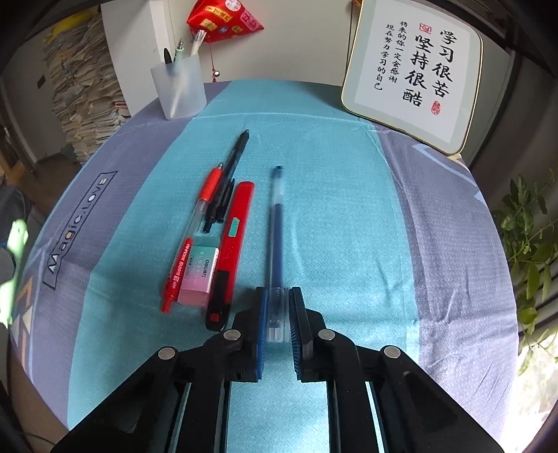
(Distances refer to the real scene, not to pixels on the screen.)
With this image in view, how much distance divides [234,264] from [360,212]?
0.10 metres

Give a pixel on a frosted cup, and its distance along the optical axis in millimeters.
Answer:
[180, 87], 222 millimeters

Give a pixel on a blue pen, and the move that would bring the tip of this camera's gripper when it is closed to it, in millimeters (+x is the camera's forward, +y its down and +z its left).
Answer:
(277, 237), offset (20, -37, 1)

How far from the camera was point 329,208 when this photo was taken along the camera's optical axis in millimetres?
165

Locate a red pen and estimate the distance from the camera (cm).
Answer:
(181, 261), 12.9 cm

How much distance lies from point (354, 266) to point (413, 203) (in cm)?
9.5

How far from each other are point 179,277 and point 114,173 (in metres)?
0.19

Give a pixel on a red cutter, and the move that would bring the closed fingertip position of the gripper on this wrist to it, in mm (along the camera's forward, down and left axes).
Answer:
[232,251], offset (8, -28, 30)

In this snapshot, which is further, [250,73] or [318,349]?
[250,73]

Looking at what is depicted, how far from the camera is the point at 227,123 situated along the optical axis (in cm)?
24.1

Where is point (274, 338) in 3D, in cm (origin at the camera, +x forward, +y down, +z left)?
(11.3, 5.7, 0.2)

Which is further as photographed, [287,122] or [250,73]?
[250,73]

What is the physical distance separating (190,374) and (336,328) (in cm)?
8.5

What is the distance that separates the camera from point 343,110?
0.859 feet

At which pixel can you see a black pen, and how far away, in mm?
(228,174), 179 mm

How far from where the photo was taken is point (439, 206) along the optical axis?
16.6 centimetres

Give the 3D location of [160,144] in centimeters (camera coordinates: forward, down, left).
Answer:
(22.8, -12.1, 15.0)

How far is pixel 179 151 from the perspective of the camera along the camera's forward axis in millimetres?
214

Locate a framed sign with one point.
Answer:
(413, 70)

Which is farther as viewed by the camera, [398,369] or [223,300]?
[223,300]

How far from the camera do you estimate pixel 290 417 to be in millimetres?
88

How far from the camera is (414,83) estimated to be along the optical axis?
0.618 ft

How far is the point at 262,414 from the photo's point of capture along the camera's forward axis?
0.293 ft
